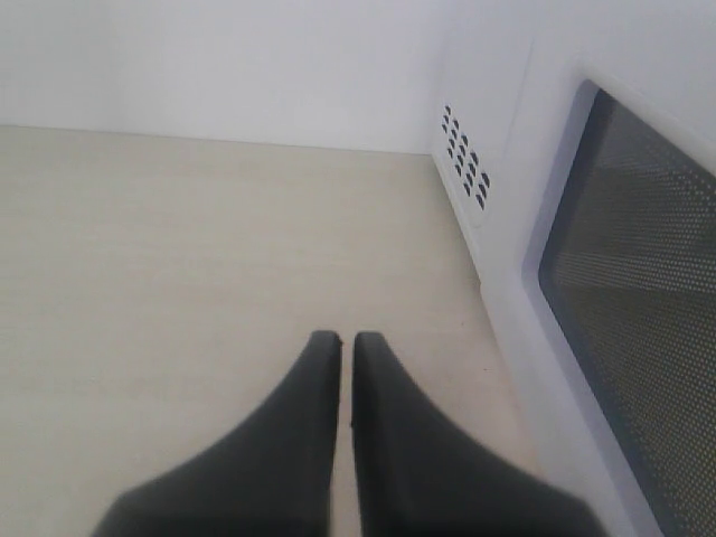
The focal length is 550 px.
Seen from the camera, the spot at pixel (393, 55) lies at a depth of 0.604 metres.
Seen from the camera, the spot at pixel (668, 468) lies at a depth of 0.222 metres.
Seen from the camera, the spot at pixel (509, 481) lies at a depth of 0.063 metres.
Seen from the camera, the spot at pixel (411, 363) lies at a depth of 0.379 metres.
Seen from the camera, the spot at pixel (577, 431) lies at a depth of 0.273 metres.
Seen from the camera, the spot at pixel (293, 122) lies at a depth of 0.649 metres.
